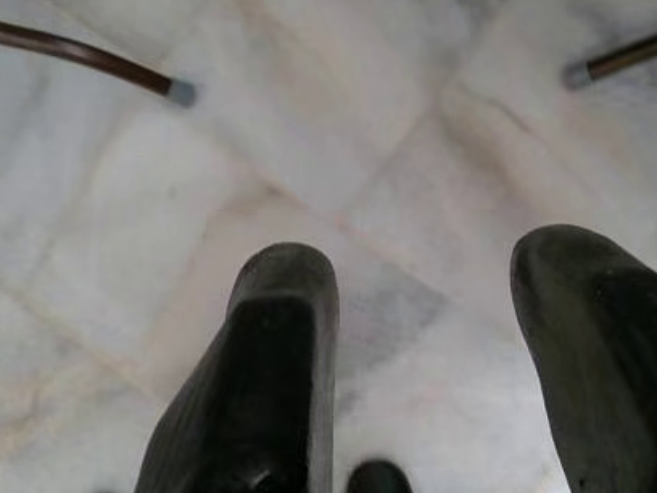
Along the camera's viewing axis, the spot at (409, 94) is 0.735 m out.
Along the camera's viewing axis, the spot at (24, 352) is 0.714 m out.
Along the camera's viewing axis, the spot at (614, 120) is 0.706 m out.
Along the camera's viewing axis, the spot at (591, 208) is 0.687 m out.
Along the camera's viewing axis, the spot at (195, 192) is 0.734 m out.
Along the camera's viewing axis, the spot at (335, 42) is 0.759 m out.
The spot at (335, 153) appears at a camera distance of 0.728 m.
